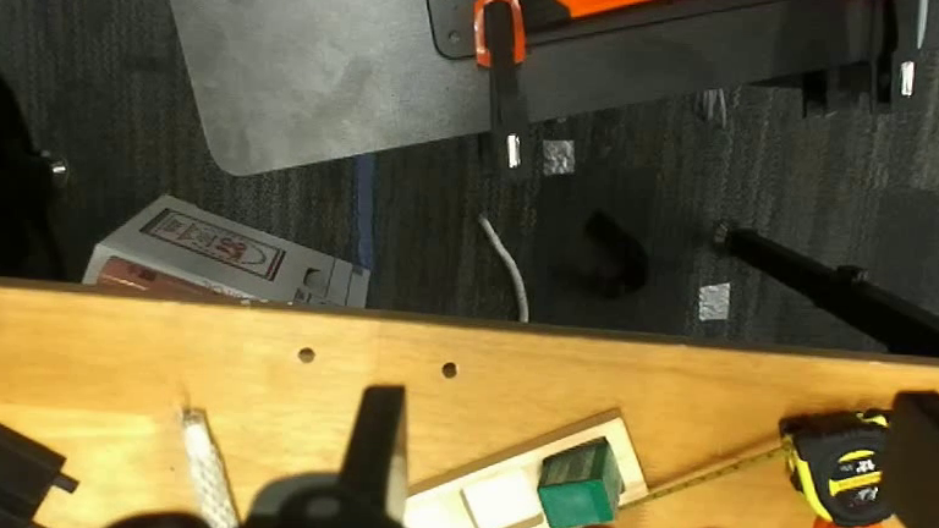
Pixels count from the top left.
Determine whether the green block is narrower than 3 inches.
Yes
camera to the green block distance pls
19.1 inches
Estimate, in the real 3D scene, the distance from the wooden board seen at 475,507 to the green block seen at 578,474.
3.0 inches
